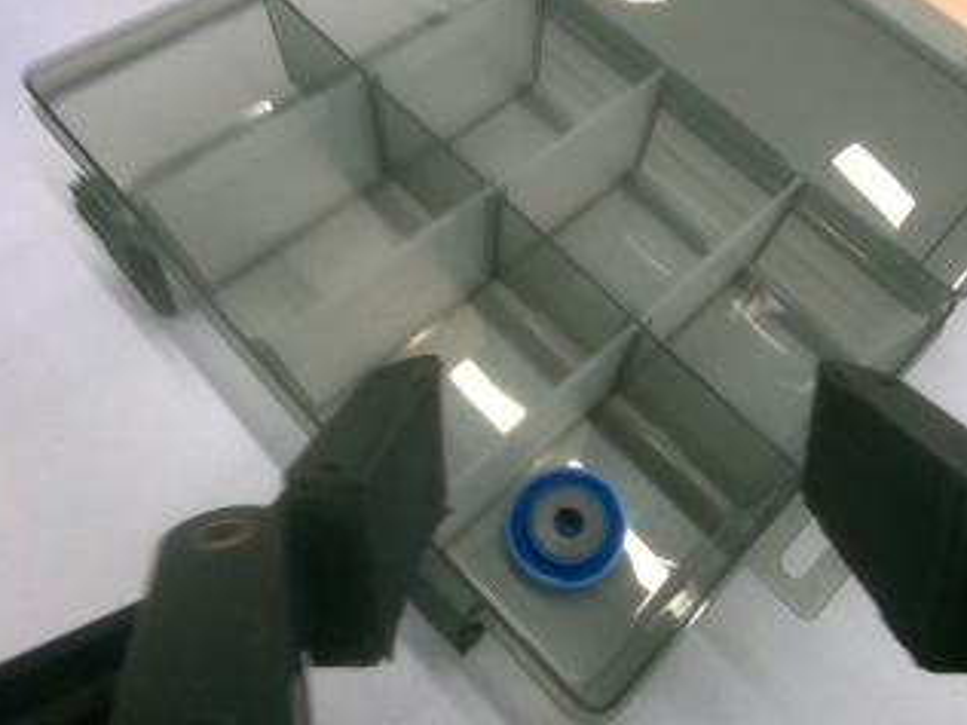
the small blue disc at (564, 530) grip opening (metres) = 0.028
